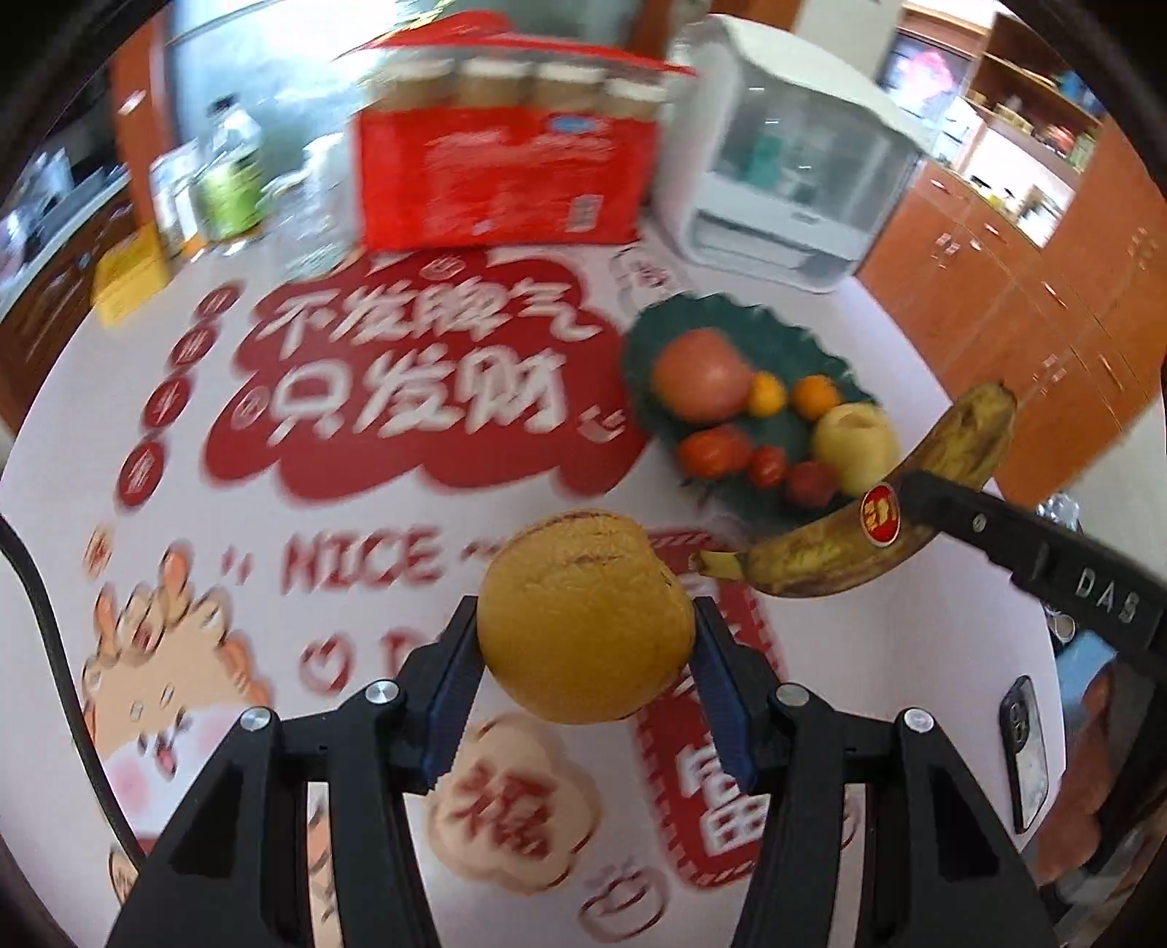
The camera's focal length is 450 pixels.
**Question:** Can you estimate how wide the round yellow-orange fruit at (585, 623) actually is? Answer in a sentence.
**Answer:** To fit around the round yellow-orange fruit at (585, 623), the fingers should spread 1.8 in.

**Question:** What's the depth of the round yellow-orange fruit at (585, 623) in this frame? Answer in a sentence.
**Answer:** The distance between the camera and the round yellow-orange fruit at (585, 623) comes out to 3.4 in.

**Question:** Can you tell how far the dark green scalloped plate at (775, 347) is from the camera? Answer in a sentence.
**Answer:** From the lens, the dark green scalloped plate at (775, 347) is about 14.4 in away.

